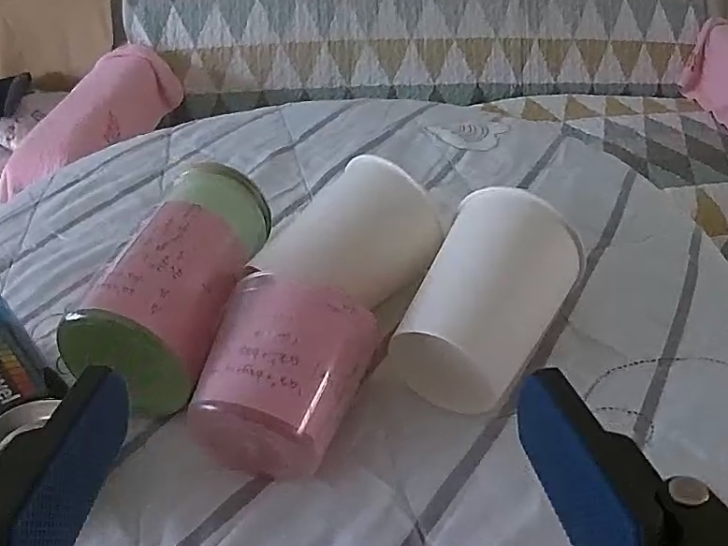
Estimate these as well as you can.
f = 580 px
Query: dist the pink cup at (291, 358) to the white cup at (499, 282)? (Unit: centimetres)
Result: That's roughly 9.1 centimetres.
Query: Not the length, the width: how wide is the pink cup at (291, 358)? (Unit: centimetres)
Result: I'd put it at 5.8 centimetres.
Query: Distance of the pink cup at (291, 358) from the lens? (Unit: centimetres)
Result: That's 21.3 centimetres.
